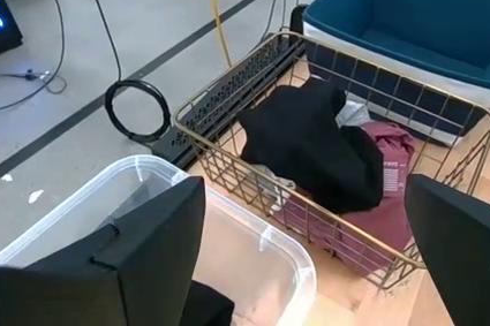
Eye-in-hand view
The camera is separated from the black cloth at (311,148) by 34.8 centimeters.
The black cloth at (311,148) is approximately 14.7 centimeters in width.
